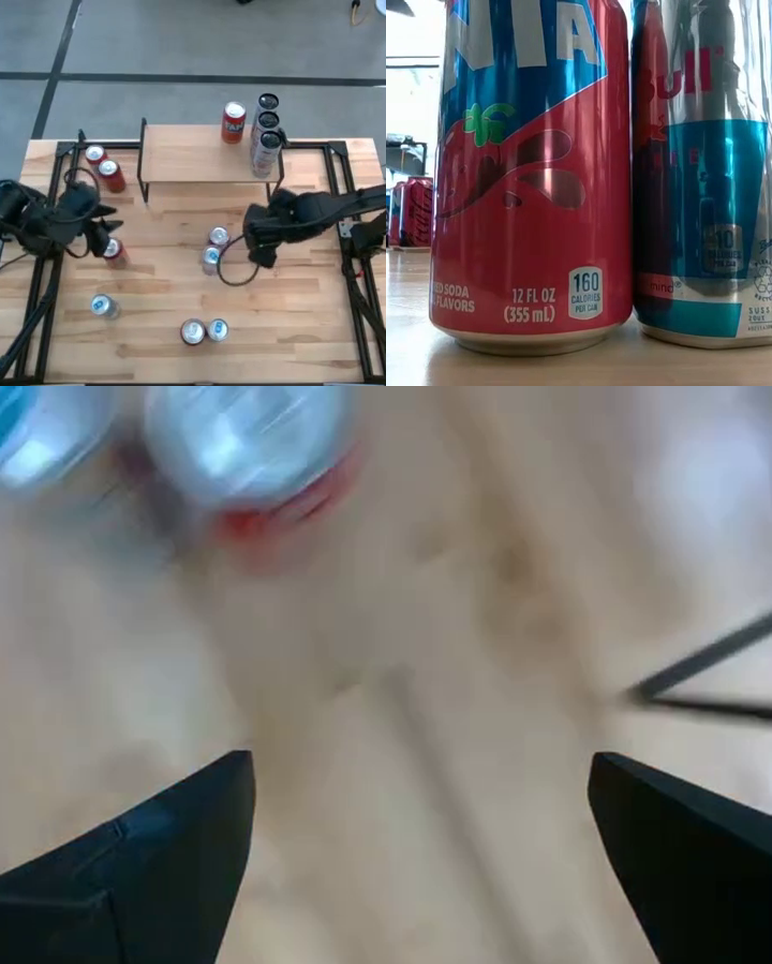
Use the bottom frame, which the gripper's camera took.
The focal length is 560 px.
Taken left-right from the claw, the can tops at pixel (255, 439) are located 0.048 metres left.
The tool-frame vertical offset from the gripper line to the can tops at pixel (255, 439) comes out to 0.067 metres up.
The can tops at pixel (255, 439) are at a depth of 0.156 metres.
